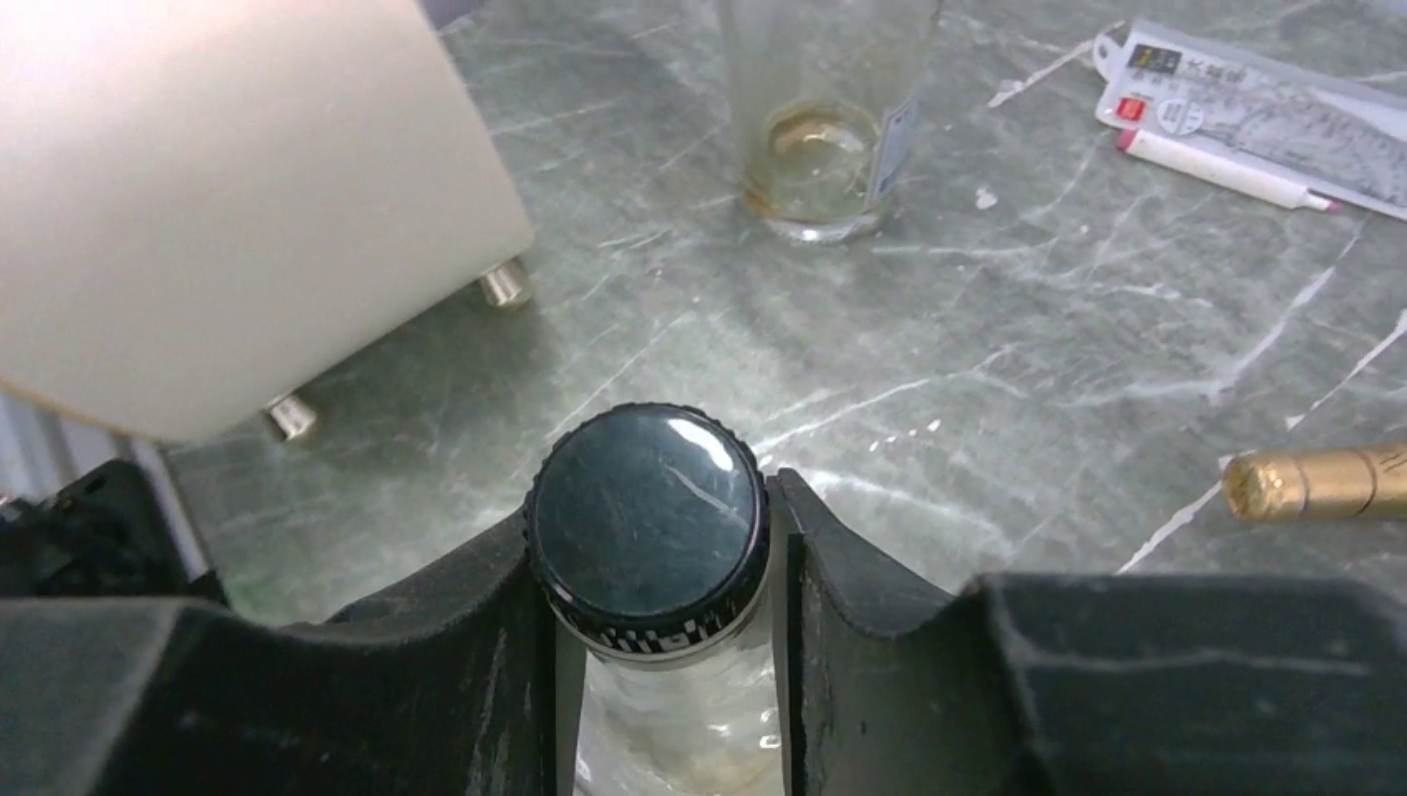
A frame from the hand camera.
Is it true or false that the plastic packet at <1306, 125> lies on the side of the black cap at <647, 498> opposite the left?
A) true B) false

A

Suppose the plastic packet at <1306, 125> and the black cap at <647, 498> trade spots. Would the plastic packet at <1306, 125> then be the one farther right in the image?
A) yes B) no

B

Suppose you skip the black cap at <647, 498> except when it is farther from the camera than the plastic packet at <1306, 125>. Do you skip the black cap at <647, 498>?
A) yes B) no

A

If the picture were mirrored top-to-bottom, would the black cap at <647, 498> then sit nearer the top edge than the plastic packet at <1306, 125>?
A) yes B) no

A

